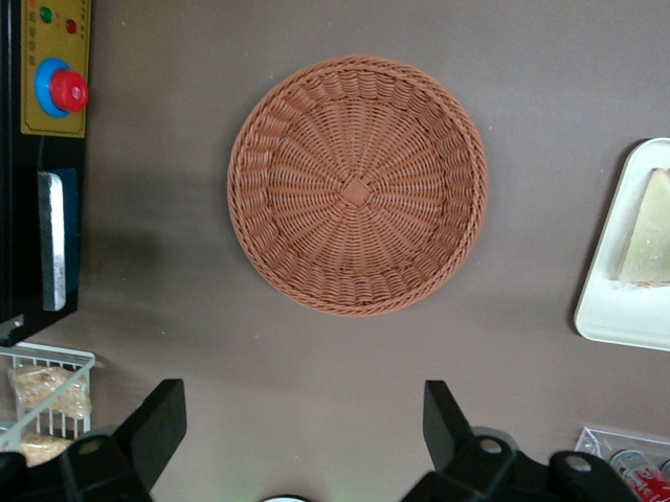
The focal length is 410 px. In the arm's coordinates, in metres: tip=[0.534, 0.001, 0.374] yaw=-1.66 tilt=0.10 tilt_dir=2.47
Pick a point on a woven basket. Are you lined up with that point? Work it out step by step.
Woven basket: pixel (357, 172)
Where the gripper would land: (342, 226)
Error right in the picture ≈ 0.019 m
Error up in the picture ≈ 0.068 m
Picture right, in the arm's axes = (cos(yaw), sin(yaw)) = (cos(-1.66), sin(-1.66)) = (-0.089, -0.996)
Picture up, in the arm's axes = (-sin(yaw), cos(yaw)) = (0.996, -0.089)
Move = error right × picture right + error up × picture up = 0.019 × (-0.089, -0.996) + 0.068 × (0.996, -0.089) = (0.066, -0.025) m
New position = tip + move = (0.534, 0.001) + (0.066, -0.025) = (0.600, -0.024) m
Distance to move = √(0.066² + (-0.025)²) = 0.071 m
Lined up (within 0.02 m)? 0.071 ≥ 0.02, so no
